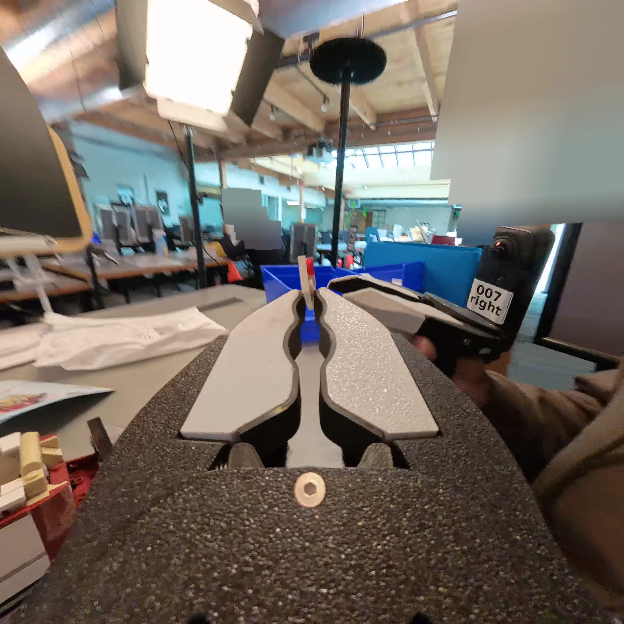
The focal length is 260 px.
Q: Is the instruction booklet at (40, 398) farther from the camera than the thin white beam at (305, 287), or is it the other way around?
A: The instruction booklet
Q: distance camera the grey table at (141, 381)
A: 350 mm
Q: What is the depth value of the spot at (430, 385)?
A: 75 mm
Q: What's the range from the camera to the spot at (242, 328)?
A: 98 mm
Q: How far is the thin white beam at (305, 287) located from the grey table at (141, 381)?
A: 341 mm
